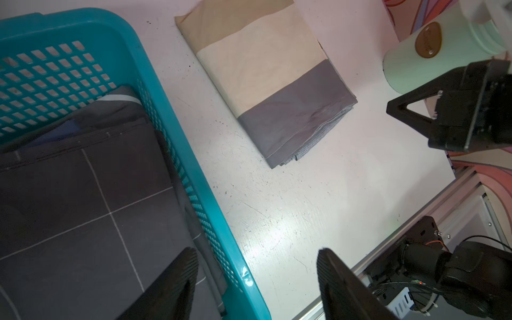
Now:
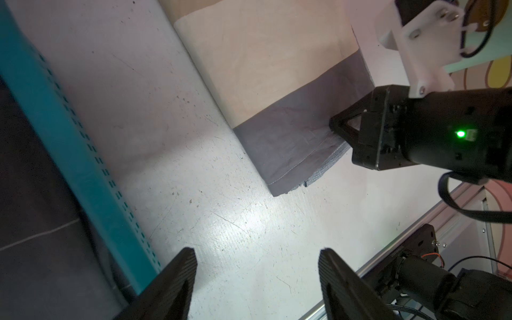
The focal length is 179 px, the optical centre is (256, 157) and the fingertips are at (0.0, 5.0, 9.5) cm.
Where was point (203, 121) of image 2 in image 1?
[227, 130]
